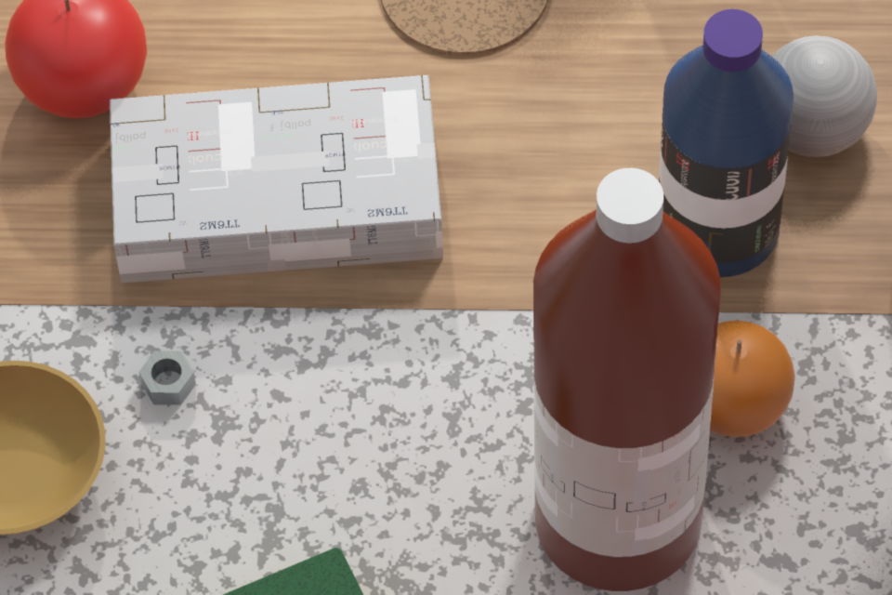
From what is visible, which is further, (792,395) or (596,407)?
(792,395)

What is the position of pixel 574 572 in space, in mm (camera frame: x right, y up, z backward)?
(67, -142, -1794)

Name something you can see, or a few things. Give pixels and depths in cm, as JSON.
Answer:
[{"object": "ball", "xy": [827, 95], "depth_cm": 188.0}, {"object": "bottle", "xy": [728, 142], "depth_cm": 178.3}]

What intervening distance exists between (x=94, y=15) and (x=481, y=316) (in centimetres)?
27.1

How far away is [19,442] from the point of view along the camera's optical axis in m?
1.85

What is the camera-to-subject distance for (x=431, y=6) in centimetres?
198.8

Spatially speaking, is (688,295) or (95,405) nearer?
(688,295)

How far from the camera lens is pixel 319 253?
1890 mm

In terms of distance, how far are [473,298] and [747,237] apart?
0.15 metres

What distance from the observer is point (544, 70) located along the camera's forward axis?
1.97 meters

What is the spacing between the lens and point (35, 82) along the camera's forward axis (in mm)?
1912

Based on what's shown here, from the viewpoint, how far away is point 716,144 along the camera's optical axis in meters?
1.78

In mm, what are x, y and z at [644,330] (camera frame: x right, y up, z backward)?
(91, -15, -1589)

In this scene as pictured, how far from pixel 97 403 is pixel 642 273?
16.03 inches

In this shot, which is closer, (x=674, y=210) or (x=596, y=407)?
(x=596, y=407)

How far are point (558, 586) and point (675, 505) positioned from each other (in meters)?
0.10

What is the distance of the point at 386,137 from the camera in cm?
189.8

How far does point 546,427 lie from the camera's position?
1.69 metres
